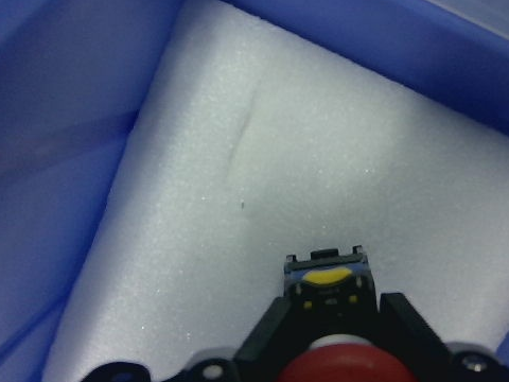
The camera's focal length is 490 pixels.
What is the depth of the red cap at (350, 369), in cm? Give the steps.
True span ≈ 2.8 cm
Edges: (285, 369), (406, 369)
Span in the image = 406 − 285 = 121 px
Depth = focal length × true span ÷ span in the image = 490 × 2.8 ÷ 121 = 11.3 cm
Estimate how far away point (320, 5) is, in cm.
16.4
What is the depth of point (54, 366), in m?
0.202
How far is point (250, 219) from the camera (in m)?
0.194
